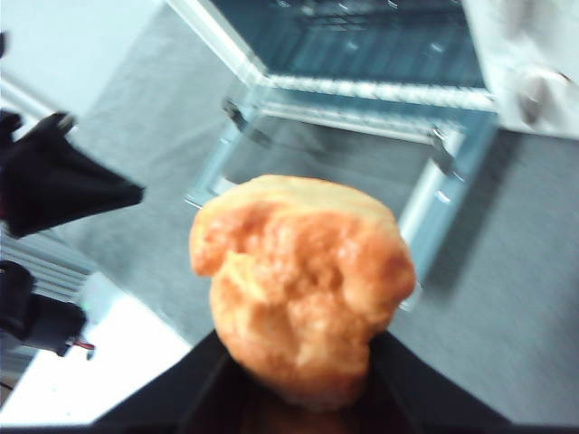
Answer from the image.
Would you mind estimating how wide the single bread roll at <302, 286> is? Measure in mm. about 46 mm
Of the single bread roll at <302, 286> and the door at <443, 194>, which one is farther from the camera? the door
